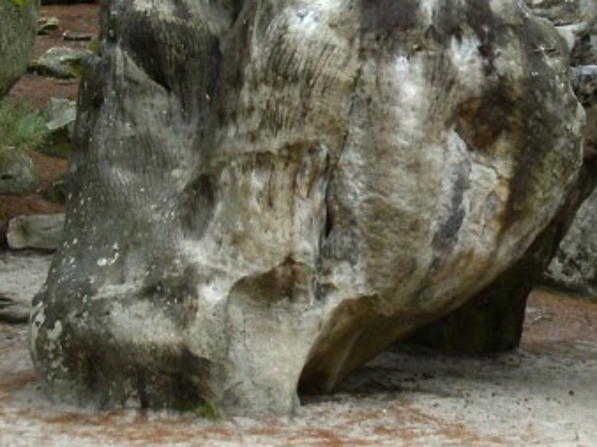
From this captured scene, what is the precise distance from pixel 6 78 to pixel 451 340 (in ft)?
19.4

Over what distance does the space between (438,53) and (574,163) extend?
1048 mm

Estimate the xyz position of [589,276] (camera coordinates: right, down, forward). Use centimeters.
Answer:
(289, 53, 1276)

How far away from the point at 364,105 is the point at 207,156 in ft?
3.14

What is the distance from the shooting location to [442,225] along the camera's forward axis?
7037 millimetres

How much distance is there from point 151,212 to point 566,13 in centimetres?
298

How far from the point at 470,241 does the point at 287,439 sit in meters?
1.52

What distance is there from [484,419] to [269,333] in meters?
1.30

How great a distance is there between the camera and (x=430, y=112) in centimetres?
697

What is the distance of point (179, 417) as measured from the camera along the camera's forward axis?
22.6 feet

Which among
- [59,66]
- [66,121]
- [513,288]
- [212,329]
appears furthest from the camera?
[59,66]

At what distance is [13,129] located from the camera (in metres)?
9.95

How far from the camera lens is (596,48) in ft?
27.7

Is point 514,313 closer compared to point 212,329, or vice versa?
point 212,329

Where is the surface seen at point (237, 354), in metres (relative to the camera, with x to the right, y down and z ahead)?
(-0.32, 0.69, 6.95)

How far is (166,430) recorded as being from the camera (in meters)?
6.64

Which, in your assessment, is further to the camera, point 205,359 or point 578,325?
point 578,325

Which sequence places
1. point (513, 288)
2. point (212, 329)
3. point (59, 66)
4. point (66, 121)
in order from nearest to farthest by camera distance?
point (212, 329) < point (513, 288) < point (66, 121) < point (59, 66)

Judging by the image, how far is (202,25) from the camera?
7.91m

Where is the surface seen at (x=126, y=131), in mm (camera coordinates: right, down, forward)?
(-1017, -549, 7811)

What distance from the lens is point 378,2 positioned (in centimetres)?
708

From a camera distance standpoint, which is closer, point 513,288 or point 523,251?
point 523,251

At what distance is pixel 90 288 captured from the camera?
7276mm
